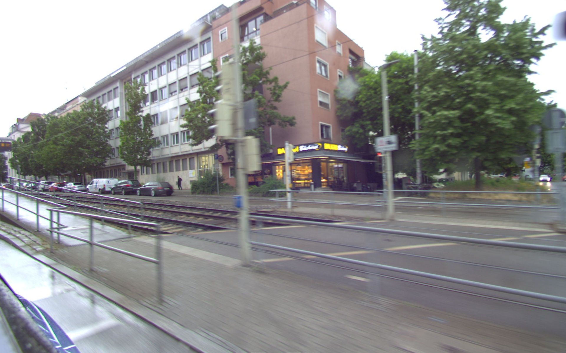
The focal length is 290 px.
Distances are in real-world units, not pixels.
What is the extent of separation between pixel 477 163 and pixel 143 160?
110 ft

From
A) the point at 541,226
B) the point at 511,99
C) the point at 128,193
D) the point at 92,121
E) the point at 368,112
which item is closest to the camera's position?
the point at 541,226

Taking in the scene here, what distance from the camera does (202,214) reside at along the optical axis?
1432 centimetres

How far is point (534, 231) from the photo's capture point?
7.28 m

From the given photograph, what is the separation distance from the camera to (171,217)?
43.4 ft

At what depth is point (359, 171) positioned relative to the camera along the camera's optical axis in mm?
31452

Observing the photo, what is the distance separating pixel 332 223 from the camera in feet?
32.8

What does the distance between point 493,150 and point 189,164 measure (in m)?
29.9

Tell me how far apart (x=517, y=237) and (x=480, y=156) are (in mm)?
12544

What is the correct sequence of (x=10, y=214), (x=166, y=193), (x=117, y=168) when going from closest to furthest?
1. (x=10, y=214)
2. (x=166, y=193)
3. (x=117, y=168)

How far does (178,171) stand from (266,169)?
49.5 ft

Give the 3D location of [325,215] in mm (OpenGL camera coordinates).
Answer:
(1868, -1551, -11727)

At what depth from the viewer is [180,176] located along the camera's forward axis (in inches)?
1452

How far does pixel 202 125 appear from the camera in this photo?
21828 millimetres

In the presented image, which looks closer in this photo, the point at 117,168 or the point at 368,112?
the point at 368,112

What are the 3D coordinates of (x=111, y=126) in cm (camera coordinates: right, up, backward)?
(-2712, 784, -4785)

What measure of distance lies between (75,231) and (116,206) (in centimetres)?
1106

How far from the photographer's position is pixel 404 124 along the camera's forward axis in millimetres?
27883

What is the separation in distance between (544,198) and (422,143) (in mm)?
7041

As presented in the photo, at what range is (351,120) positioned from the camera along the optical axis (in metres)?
28.6

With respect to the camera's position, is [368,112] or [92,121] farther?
[92,121]

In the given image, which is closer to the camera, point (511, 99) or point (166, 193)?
point (511, 99)

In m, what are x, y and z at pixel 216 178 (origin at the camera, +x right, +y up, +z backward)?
(-5.67, -0.26, -26.72)
